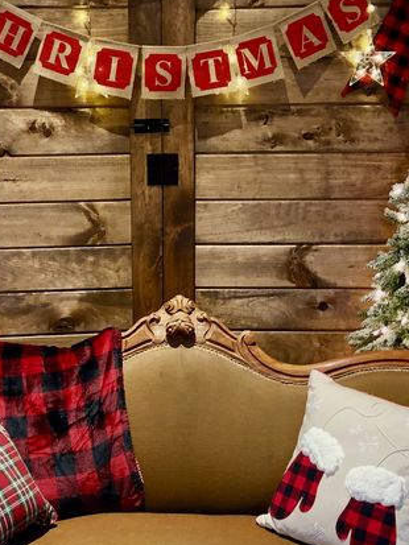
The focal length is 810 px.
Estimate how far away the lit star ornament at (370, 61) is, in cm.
299.8
